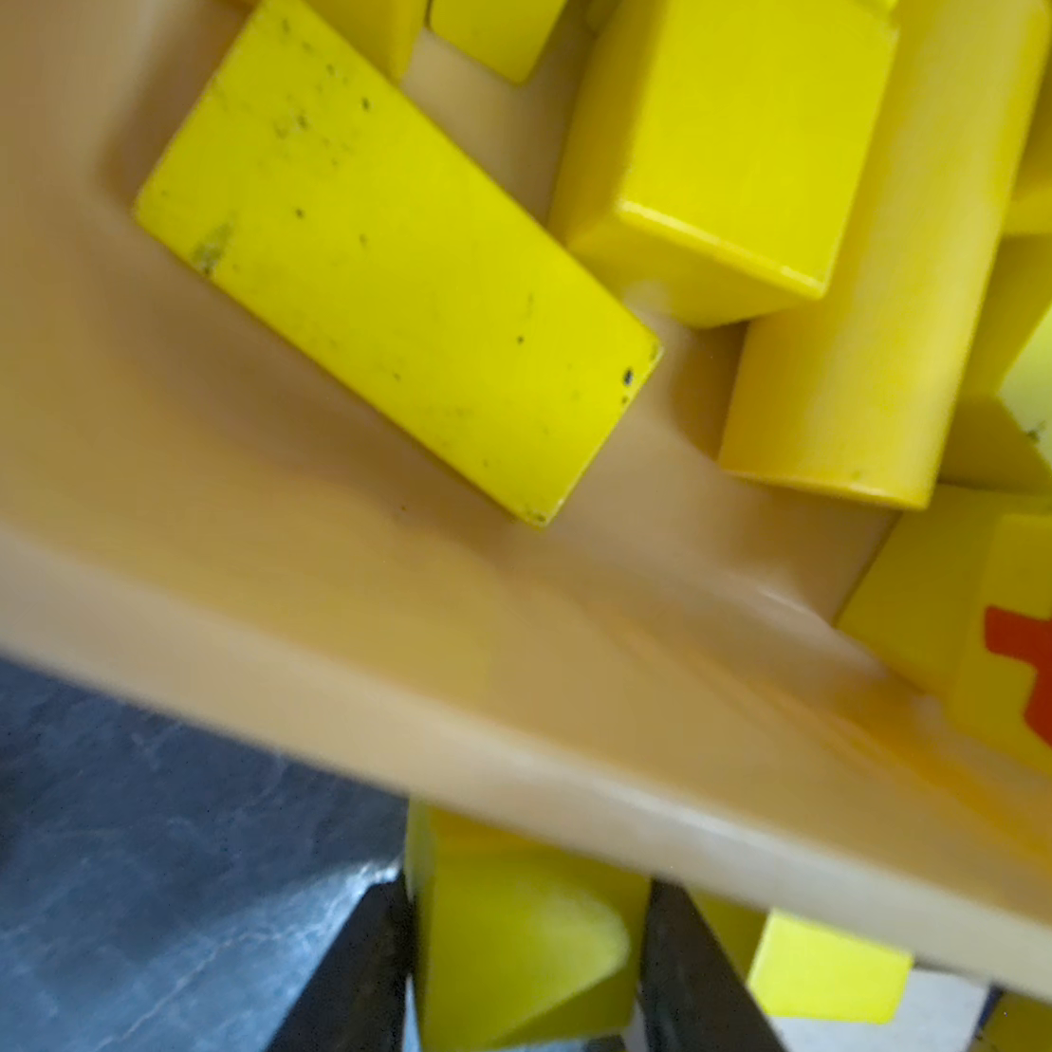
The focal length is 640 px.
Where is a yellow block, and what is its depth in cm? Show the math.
Location: (307, 193)
Edge pixels: (324, 367), (477, 169)
Span in pixels = sqrt((477 - 324)^2 + (367 - 169)^2) = 250 px
True span ≈ 2.9 cm
Distance = focal length * true span / span in pixels = 640 * 2.9 / 250 = 7.4 cm
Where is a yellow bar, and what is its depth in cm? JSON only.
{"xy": [852, 367], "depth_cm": 8.3}
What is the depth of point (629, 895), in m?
0.078
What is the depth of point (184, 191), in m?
0.071
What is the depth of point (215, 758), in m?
0.099
